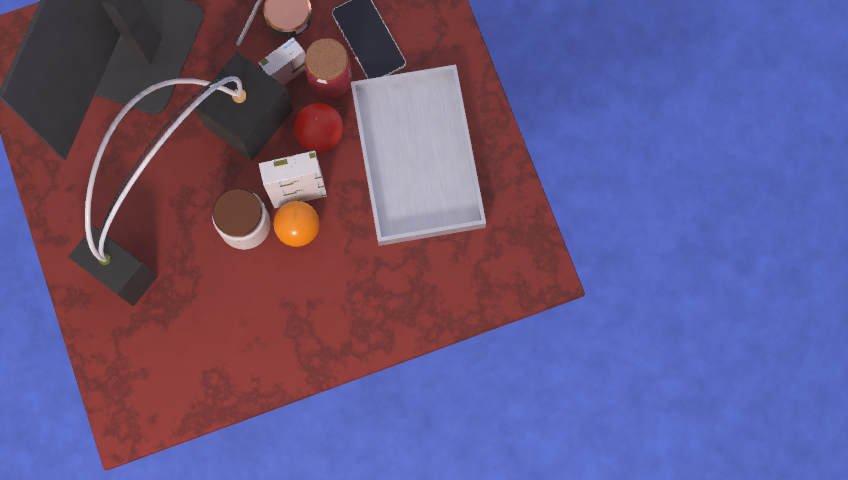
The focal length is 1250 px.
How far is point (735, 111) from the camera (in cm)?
293.3
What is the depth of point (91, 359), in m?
2.121
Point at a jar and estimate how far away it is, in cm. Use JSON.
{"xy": [241, 218], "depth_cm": 207.4}
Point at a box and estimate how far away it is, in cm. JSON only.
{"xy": [284, 62], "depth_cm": 214.7}
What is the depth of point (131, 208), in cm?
217.7
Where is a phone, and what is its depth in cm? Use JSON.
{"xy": [368, 38], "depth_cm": 223.6}
